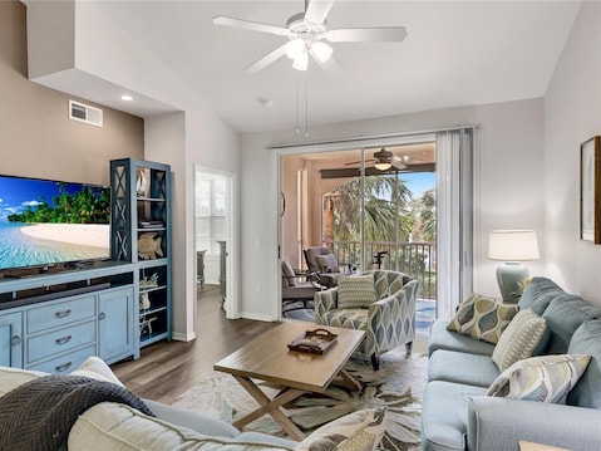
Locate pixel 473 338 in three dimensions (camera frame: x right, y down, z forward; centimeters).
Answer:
(127, 83, 293)

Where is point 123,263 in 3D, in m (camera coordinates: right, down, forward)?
(-1.77, 0.38, 3.69)

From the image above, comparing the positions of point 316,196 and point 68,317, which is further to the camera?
point 316,196

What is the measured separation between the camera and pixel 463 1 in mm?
2974

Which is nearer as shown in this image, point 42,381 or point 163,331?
point 42,381

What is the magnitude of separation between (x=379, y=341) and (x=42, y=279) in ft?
9.16

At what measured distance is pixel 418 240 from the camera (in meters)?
4.81

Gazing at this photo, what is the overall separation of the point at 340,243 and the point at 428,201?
1.34 metres

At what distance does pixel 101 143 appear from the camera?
3.93 metres

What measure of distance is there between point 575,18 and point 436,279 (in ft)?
8.71

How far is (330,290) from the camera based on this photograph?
404 centimetres

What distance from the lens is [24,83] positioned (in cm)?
320

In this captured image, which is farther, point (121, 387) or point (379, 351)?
point (379, 351)

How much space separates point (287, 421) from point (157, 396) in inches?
45.6

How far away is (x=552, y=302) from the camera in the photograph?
2.56m

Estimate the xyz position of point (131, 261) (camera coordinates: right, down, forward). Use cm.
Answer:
(-170, 37, 372)

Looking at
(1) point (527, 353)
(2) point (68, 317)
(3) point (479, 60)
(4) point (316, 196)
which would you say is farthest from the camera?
(4) point (316, 196)

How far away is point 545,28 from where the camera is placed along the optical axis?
126 inches

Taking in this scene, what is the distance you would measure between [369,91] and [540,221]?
7.17 ft

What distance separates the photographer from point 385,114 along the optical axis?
180 inches

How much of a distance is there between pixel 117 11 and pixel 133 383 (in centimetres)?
313

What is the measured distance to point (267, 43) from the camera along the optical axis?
11.5 ft

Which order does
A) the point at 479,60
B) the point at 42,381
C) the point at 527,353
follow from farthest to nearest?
the point at 479,60 → the point at 527,353 → the point at 42,381
